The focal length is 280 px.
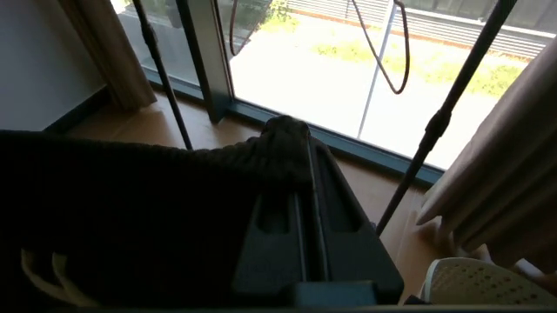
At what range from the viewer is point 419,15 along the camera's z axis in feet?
2.988

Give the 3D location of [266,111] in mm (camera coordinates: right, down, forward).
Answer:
(-56, -260, 1614)

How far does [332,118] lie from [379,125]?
23.6cm

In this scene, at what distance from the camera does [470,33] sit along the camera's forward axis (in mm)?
869

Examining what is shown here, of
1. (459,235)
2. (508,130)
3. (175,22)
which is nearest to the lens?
(508,130)

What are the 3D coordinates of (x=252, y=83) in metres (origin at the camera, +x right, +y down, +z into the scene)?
(-0.132, -0.408, 1.569)

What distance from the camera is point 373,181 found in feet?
4.477

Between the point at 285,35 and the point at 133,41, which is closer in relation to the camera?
the point at 285,35

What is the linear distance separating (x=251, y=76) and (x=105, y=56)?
0.783 meters

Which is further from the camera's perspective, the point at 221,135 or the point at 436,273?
the point at 221,135

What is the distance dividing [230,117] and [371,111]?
803mm

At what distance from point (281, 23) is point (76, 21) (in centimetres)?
100.8

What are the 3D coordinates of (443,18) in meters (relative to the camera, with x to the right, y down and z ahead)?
(0.532, -0.441, 0.882)

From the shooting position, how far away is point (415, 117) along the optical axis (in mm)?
1198

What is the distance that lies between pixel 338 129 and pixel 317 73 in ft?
1.086

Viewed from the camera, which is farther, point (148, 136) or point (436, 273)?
point (148, 136)

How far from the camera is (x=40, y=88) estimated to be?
4.650 ft

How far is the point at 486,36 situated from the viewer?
414mm

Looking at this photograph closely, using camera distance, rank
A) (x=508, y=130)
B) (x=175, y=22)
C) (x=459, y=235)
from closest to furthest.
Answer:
(x=508, y=130), (x=459, y=235), (x=175, y=22)

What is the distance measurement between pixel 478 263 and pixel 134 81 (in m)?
1.797

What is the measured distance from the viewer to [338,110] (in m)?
1.394

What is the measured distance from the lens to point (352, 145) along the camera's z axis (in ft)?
4.695

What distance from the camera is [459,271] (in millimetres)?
880
